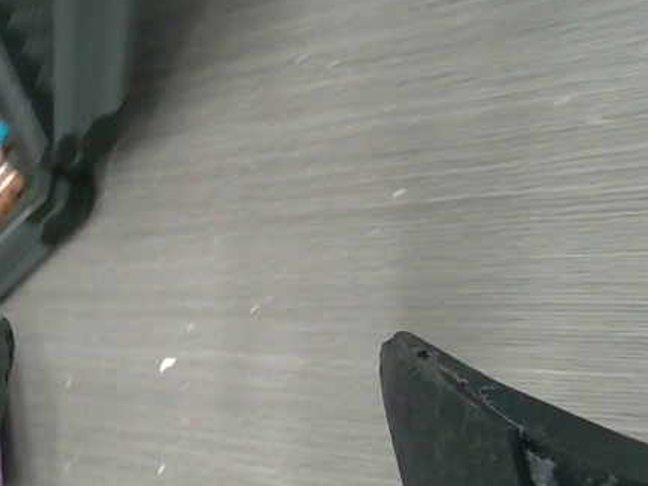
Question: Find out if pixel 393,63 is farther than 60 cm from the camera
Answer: No

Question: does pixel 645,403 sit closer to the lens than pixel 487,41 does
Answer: Yes

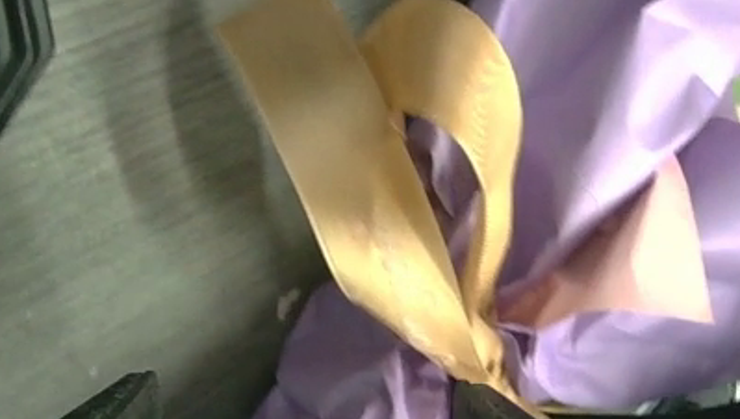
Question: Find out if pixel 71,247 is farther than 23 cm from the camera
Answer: No

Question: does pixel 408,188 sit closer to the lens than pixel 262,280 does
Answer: Yes

